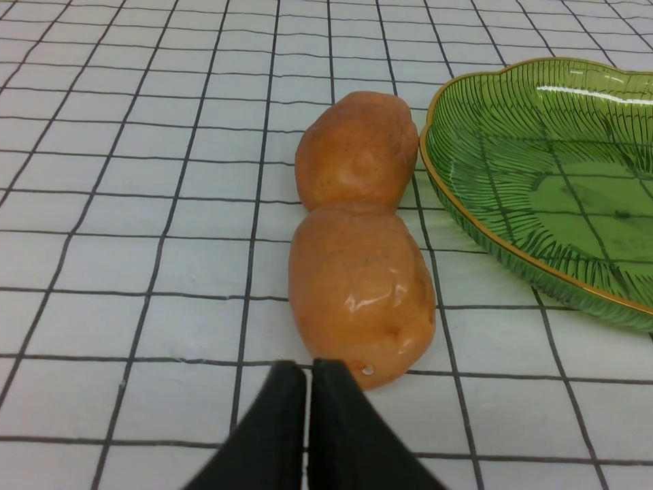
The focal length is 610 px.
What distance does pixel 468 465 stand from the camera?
0.811 ft

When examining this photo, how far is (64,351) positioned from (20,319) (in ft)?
0.101

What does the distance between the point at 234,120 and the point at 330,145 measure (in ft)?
0.420

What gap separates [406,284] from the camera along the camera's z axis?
0.796 ft

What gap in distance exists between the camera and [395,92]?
47.1 cm

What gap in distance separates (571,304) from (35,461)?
238 mm

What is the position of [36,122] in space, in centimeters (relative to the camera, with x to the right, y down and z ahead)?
(-19.1, -8.0, 39.8)

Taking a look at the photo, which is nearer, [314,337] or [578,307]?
[314,337]

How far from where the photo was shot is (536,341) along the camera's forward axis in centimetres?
29.9

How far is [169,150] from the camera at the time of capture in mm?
388

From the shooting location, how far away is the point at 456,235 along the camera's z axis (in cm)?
35.0

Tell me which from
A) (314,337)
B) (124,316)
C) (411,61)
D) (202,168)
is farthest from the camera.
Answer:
(411,61)

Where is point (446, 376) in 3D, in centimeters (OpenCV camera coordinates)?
(5.4, 5.9, 27.8)

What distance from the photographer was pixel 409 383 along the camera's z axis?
0.898 ft

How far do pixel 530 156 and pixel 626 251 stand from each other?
0.093 meters

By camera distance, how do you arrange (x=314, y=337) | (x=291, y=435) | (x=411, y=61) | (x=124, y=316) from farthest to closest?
(x=411, y=61) > (x=124, y=316) > (x=314, y=337) > (x=291, y=435)

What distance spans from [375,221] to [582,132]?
234mm

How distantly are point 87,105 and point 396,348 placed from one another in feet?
0.978

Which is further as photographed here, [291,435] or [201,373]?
[201,373]

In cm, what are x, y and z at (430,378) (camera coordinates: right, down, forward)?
(4.7, 6.0, 27.7)

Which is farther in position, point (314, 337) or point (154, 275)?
point (154, 275)

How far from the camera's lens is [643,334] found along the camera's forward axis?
1.006 ft

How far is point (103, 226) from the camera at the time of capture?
32.9 cm
